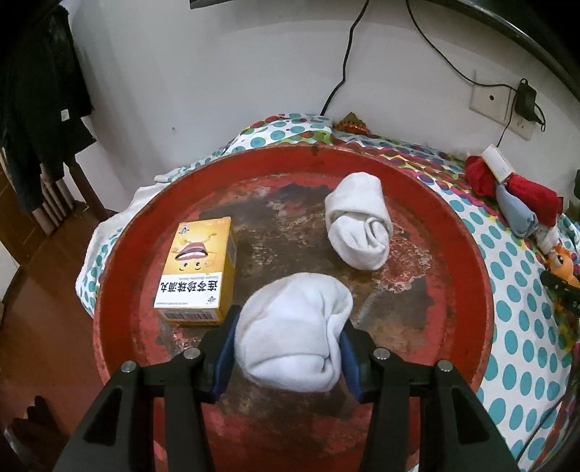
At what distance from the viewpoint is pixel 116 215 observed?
477mm

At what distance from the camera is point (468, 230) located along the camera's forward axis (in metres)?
0.149

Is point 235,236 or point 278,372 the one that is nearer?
point 278,372

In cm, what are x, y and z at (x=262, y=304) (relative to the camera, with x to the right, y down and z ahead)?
(-1.0, 2.3, 9.2)

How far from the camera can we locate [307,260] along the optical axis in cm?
18.7

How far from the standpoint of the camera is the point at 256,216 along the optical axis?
0.744 feet

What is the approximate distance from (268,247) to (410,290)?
12.9 cm

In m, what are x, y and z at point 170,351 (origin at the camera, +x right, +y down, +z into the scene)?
(-0.086, 0.075, 0.138)

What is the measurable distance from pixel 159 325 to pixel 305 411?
127mm

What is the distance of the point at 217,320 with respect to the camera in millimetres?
141

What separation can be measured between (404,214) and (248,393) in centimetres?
22.3

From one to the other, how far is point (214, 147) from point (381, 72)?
459mm

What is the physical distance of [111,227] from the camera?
0.445 m

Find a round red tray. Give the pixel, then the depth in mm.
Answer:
(467, 261), 140 mm

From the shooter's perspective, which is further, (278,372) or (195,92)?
(195,92)

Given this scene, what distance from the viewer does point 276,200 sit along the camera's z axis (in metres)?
0.243

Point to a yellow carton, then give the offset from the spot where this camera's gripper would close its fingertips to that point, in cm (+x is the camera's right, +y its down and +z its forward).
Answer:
[197,271], offset (-6.2, -2.0, 1.8)

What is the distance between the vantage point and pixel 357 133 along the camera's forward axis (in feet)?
1.216

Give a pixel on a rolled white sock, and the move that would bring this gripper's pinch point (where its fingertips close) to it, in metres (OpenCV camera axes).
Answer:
(295, 335), offset (0.004, -0.004, -0.053)

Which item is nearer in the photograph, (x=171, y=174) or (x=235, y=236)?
(x=235, y=236)
